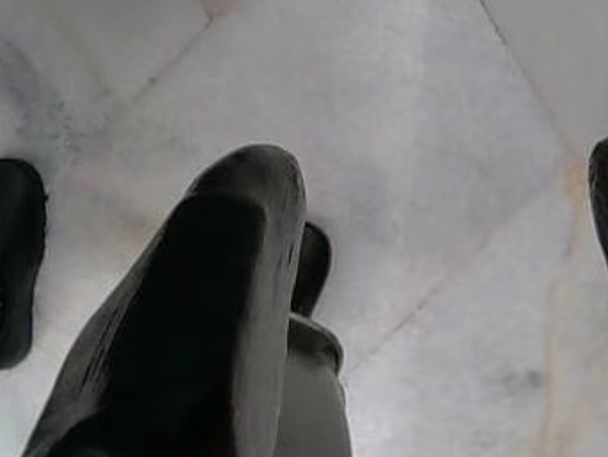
Estimate the camera's range to point (46,92). Answer: ~26.2 in
I want to know how far point (116,241) is from the camera. Answer: ~27.2 in
Tell me how far into the scene point (289,36) sits, measured from the camera. Answer: ~25.3 in
